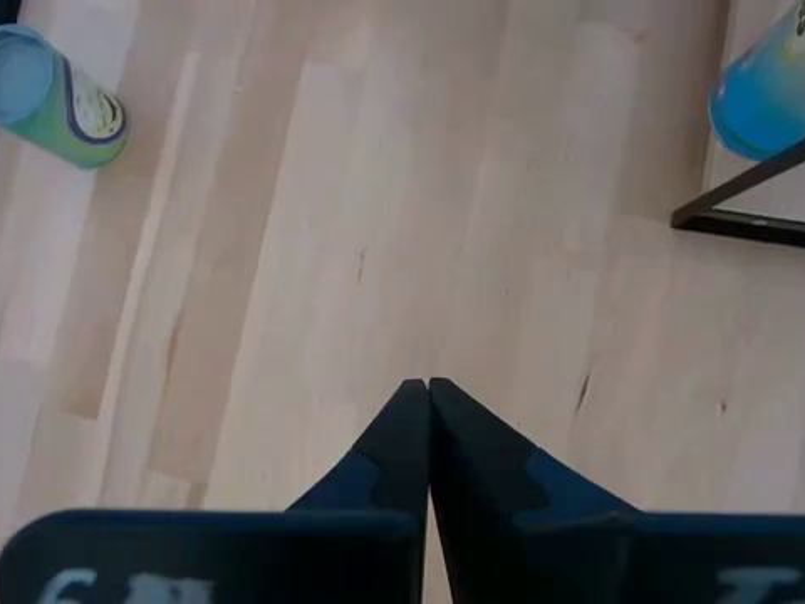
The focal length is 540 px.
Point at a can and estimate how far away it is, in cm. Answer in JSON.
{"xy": [27, 93], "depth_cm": 33.8}
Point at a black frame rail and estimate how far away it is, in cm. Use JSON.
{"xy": [740, 223], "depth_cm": 35.0}
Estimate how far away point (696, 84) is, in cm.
36.9
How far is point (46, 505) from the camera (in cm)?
39.5
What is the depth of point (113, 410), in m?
0.396
